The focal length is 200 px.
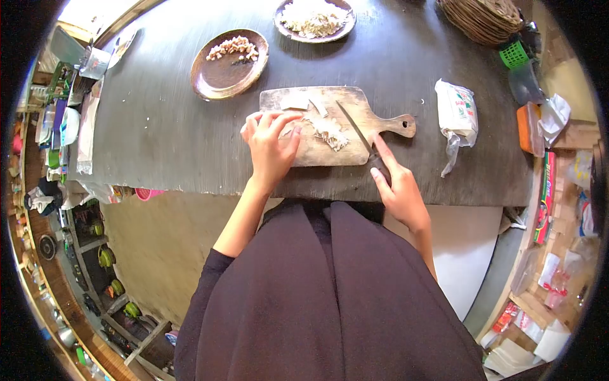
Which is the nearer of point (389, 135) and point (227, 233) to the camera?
point (227, 233)

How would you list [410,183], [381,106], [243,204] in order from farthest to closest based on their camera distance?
[381,106] > [243,204] > [410,183]

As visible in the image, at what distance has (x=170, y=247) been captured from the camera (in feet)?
4.591

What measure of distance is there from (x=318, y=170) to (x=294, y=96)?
0.157 m

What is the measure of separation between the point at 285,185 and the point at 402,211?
23.3 cm

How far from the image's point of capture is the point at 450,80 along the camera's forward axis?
1.097ft

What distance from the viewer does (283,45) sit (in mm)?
356

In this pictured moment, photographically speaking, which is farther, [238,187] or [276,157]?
[238,187]

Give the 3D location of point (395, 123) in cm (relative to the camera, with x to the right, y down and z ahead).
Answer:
(17.7, -13.0, 35.2)

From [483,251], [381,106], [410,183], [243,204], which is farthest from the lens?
[483,251]

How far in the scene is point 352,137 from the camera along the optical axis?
0.361m

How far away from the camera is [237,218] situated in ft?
1.087

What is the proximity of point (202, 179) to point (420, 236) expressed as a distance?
449 mm

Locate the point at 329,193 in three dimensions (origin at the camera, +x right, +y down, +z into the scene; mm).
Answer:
(43, 10, 394)

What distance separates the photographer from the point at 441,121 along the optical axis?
349 millimetres

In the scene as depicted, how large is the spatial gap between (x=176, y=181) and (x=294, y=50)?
0.416m

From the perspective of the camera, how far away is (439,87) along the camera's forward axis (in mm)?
328

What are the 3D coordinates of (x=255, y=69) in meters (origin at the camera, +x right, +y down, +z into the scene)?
(-0.109, -0.249, 0.347)

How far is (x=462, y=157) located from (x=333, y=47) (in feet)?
1.318

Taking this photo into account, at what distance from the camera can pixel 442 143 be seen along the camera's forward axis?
0.364m

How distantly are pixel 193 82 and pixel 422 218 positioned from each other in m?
0.543

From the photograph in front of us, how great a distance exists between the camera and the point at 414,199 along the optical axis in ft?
0.888

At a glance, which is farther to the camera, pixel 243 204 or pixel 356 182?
pixel 356 182
